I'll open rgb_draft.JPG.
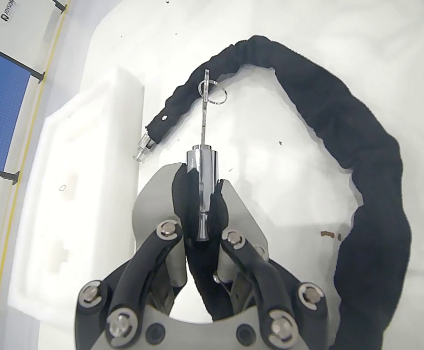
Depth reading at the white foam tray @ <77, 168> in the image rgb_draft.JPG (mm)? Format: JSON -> {"value_mm": 284}
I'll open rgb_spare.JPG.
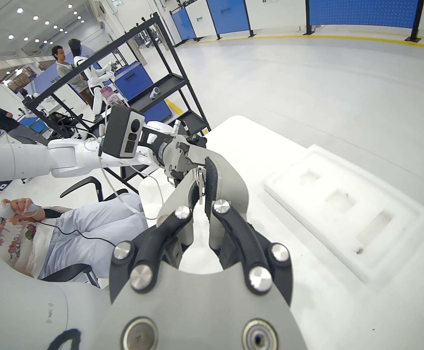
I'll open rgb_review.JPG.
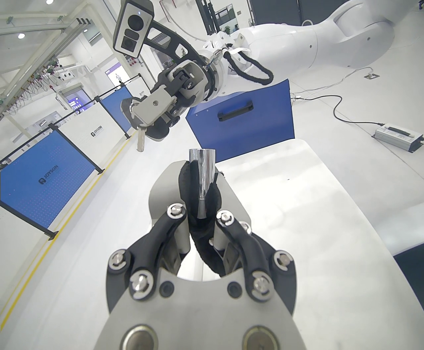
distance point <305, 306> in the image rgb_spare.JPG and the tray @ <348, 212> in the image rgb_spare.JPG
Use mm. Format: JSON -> {"value_mm": 227}
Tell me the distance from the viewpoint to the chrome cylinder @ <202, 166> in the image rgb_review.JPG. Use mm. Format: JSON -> {"value_mm": 119}
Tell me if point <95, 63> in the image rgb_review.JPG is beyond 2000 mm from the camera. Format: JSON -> {"value": true}
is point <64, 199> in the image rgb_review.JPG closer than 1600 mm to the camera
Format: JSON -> {"value": false}
